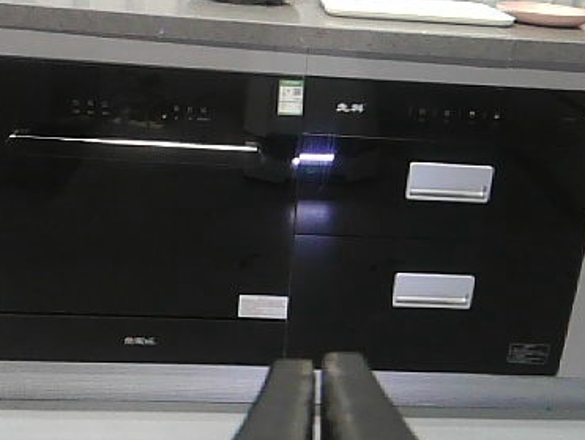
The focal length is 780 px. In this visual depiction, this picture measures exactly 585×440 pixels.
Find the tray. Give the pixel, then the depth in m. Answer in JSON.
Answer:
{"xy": [412, 10], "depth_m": 1.594}

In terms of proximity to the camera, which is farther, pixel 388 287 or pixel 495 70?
pixel 388 287

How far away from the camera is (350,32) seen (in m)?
1.353

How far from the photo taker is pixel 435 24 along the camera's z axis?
1465 mm

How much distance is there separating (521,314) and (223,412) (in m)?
0.656

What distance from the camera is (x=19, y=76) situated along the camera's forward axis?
1.360m

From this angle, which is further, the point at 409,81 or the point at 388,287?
the point at 388,287

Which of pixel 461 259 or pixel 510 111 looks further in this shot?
pixel 461 259

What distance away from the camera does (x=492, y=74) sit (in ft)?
4.613

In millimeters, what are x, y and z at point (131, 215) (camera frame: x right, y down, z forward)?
(-302, -9, 1470)

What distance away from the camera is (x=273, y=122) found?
1.423m

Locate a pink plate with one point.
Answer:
(546, 14)

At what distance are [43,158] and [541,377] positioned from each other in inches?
43.82

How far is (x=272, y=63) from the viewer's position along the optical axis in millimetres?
1380

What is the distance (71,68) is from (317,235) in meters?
0.543

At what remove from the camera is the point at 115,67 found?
4.484 ft

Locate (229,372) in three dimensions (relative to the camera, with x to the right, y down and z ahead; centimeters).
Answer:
(-13.2, 31.9, 163.2)

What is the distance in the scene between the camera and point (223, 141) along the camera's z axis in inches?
56.31

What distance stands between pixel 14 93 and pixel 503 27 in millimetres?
904
